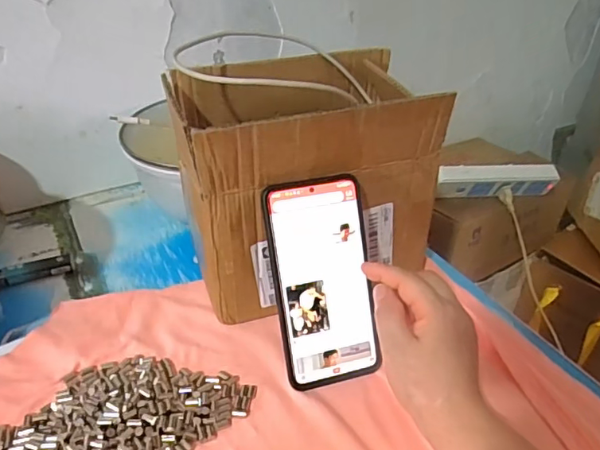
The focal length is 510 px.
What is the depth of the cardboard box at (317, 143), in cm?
46.3
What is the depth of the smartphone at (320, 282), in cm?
40.0
